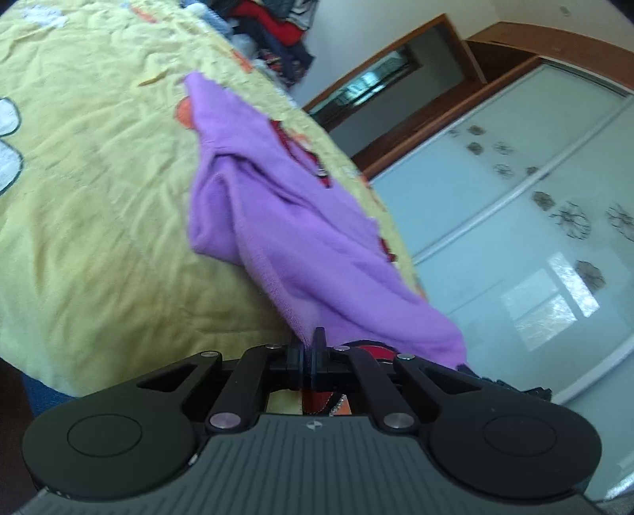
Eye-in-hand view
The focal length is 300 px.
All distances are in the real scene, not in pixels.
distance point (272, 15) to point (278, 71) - 0.468 meters
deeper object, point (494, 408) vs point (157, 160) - point (157, 160)
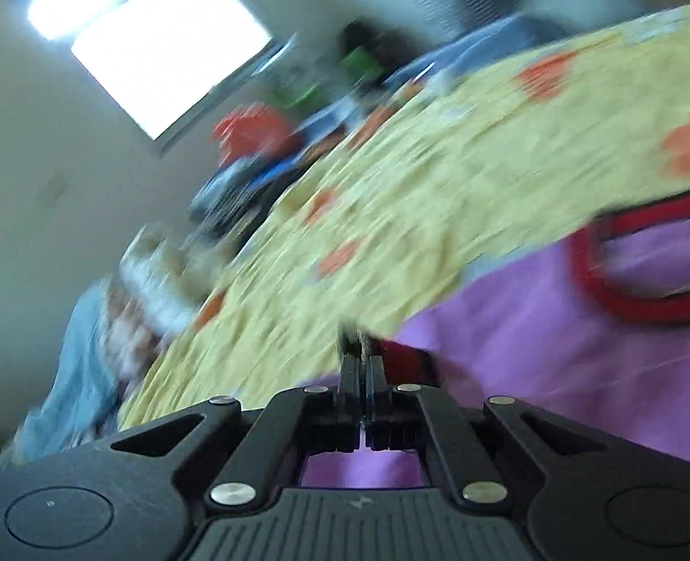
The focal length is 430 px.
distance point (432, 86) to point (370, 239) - 0.391 meters
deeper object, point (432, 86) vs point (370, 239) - point (432, 86)
